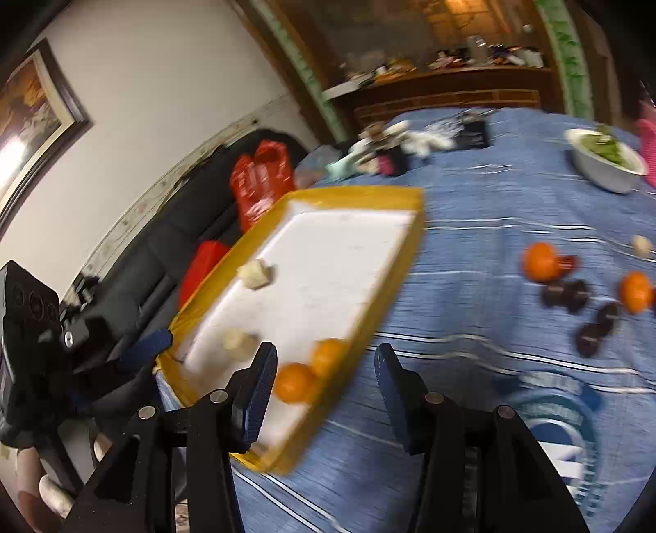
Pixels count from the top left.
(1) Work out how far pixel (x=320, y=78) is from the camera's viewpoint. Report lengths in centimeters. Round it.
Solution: 109 centimeters.
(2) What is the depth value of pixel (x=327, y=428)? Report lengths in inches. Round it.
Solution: The camera is 7 inches from pixel (x=327, y=428).
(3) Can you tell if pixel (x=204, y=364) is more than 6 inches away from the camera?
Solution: Yes
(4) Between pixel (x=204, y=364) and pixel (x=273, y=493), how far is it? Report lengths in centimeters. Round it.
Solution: My estimate is 18 centimeters.
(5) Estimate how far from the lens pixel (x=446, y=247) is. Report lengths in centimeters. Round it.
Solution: Its depth is about 24 centimeters.
